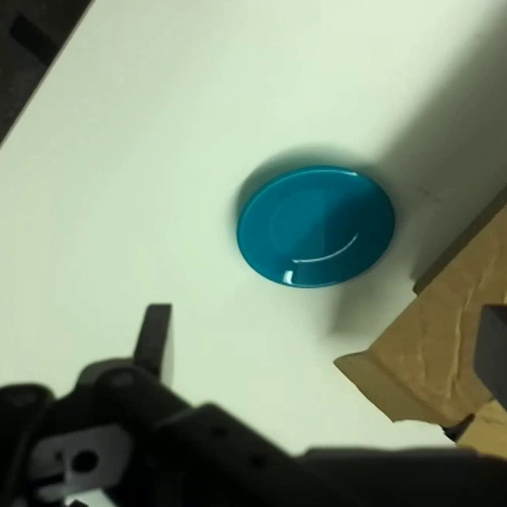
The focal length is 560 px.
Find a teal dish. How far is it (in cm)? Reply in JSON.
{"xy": [317, 227], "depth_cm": 36.9}
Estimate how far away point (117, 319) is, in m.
0.44
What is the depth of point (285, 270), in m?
0.39
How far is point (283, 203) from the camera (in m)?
0.36
